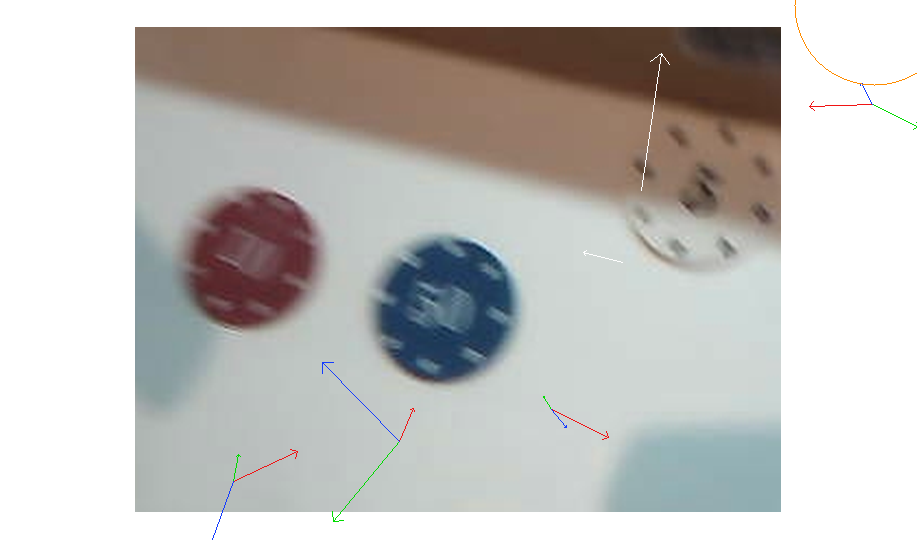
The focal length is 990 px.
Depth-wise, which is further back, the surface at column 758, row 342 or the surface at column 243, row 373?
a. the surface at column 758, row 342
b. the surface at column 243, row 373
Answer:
b.
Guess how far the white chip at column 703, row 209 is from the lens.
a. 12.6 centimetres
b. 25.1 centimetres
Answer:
b.
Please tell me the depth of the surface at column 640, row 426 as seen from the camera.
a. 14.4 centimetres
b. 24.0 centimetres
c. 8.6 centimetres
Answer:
b.
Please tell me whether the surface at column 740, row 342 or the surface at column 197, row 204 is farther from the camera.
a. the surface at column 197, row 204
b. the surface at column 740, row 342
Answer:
a.
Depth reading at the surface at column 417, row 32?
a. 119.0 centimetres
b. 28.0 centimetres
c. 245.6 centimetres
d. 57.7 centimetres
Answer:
b.
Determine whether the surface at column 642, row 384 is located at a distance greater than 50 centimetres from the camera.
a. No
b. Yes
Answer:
a.
